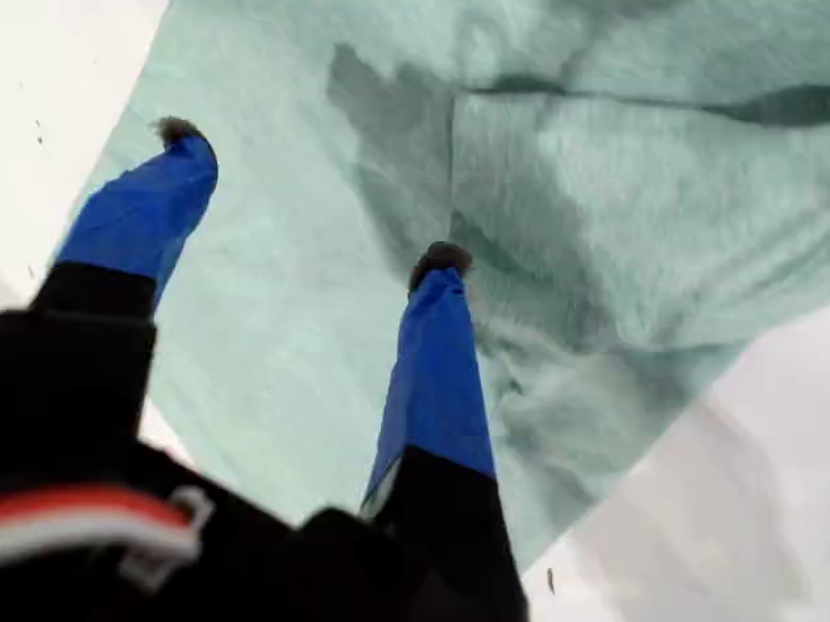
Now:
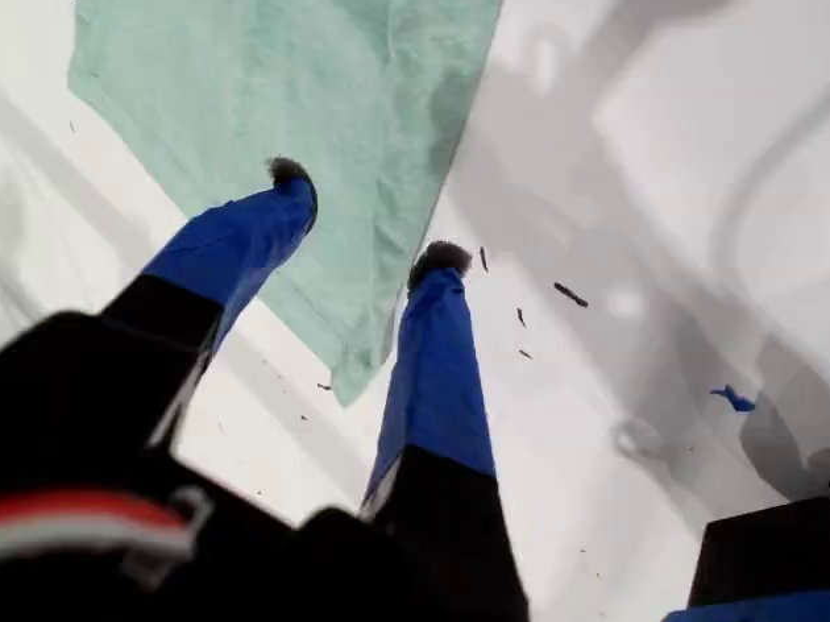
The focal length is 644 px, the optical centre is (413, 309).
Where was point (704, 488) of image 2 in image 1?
out of view
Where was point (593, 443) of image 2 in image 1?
out of view
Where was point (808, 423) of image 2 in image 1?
out of view
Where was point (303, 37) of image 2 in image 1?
[348, 310]
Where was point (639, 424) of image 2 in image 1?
out of view
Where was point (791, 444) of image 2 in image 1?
out of view
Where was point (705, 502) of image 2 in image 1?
out of view
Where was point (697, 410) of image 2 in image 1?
out of view
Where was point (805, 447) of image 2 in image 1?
out of view
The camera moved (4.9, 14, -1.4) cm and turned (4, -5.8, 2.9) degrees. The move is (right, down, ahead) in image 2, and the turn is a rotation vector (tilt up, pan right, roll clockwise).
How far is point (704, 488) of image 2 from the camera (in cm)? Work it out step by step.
In image 1: out of view, so can't triangulate
Depth by eye ≈ 27.1 cm
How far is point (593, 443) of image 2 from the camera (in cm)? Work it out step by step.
In image 1: out of view, so can't triangulate
Depth by eye ≈ 28.9 cm
